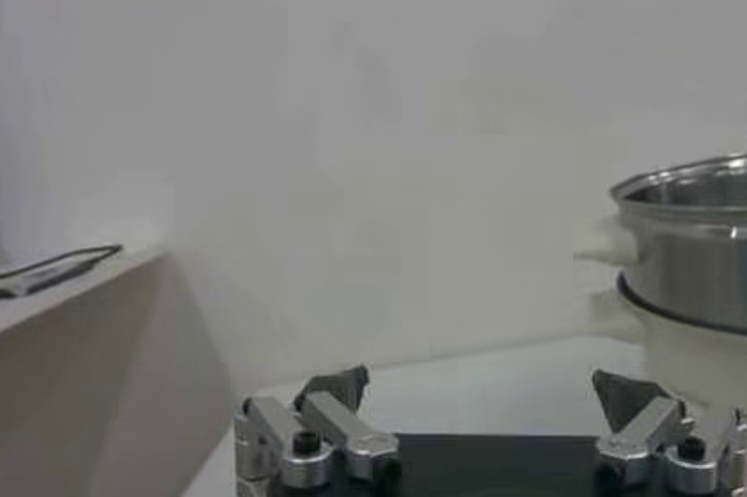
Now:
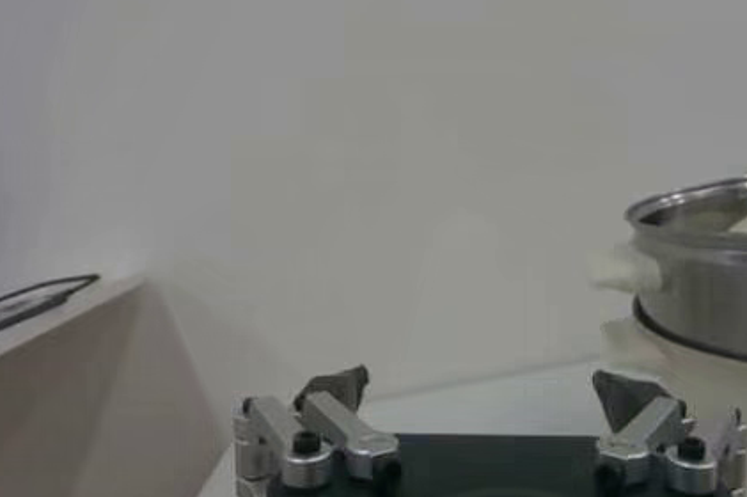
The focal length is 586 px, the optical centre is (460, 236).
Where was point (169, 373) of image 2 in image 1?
[188, 340]
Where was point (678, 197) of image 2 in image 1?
[665, 175]
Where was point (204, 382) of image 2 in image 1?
[221, 349]
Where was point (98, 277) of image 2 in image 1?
[121, 248]
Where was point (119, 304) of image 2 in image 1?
[141, 272]
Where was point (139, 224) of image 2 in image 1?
[158, 198]
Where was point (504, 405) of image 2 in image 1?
[505, 375]
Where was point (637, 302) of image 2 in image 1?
[621, 277]
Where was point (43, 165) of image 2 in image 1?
[68, 141]
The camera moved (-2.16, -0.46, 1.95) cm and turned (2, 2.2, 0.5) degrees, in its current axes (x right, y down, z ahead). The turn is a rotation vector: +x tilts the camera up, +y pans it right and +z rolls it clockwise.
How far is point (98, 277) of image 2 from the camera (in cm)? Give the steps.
Same point in image 1: (121, 248)
Lens distortion: small
Without the rotation = (121, 248) rotated by (-2, -2.2, -0.5) degrees = (90, 272)
Shift in x = 90 − 98 = -8 px, too small to triangulate
Depth by eye ≈ 60.8 cm
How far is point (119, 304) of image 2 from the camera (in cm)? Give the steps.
Same point in image 1: (141, 272)
Lens distortion: small
Without the rotation = (141, 272) rotated by (-2, -2.2, -0.5) degrees = (111, 297)
Shift in x = 111 − 119 = -8 px, too small to triangulate
Depth by eye ≈ 68.3 cm
